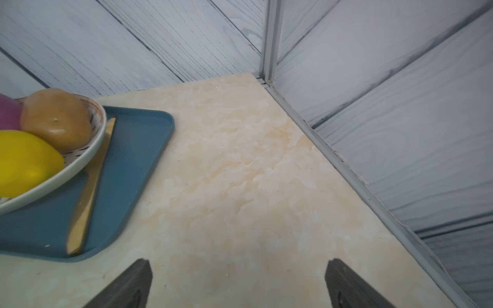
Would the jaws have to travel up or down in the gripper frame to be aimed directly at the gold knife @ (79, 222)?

down

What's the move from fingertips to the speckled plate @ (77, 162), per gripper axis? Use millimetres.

182 mm to the left, 3 mm up, 103 mm forward

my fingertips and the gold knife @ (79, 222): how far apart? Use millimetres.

around 187 mm

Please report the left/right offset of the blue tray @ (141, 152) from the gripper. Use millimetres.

148 mm to the left

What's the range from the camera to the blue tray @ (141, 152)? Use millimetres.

around 246 mm

